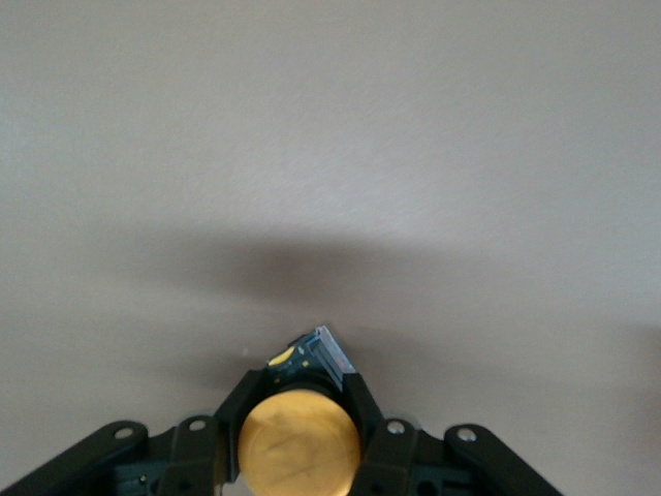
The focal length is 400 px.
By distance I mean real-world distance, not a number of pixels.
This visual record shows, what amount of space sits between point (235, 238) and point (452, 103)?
0.13 m

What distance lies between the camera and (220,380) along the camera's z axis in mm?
213

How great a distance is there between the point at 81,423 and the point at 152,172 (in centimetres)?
14.0

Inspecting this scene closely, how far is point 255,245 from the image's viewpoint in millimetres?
209

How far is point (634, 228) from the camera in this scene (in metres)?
0.21

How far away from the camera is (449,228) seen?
21.1 centimetres

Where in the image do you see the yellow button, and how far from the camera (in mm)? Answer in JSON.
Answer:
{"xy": [298, 447], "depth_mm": 121}

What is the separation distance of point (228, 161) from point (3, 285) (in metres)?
0.14

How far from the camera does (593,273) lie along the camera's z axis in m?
0.21

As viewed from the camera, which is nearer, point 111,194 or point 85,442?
point 85,442

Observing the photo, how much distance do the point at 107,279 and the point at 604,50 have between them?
0.29 m

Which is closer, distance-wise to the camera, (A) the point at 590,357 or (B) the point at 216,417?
(B) the point at 216,417

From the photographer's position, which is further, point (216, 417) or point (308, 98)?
point (308, 98)

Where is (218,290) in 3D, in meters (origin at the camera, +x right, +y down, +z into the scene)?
(-0.060, 0.022, 0.210)

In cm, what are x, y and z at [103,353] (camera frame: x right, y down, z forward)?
(-12.2, 5.5, 21.1)

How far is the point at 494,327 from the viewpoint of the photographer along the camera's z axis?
21.6 centimetres

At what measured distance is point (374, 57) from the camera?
0.669 feet

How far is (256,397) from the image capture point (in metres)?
0.15
